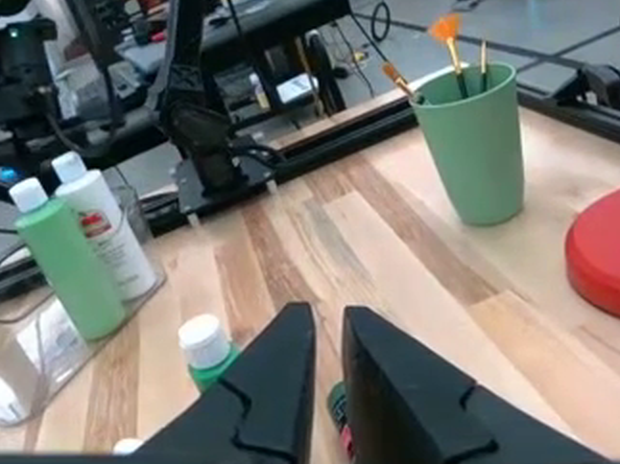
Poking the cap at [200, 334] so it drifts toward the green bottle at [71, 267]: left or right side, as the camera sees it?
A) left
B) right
B) right
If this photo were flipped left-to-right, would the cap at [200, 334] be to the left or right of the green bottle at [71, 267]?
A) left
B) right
A) left
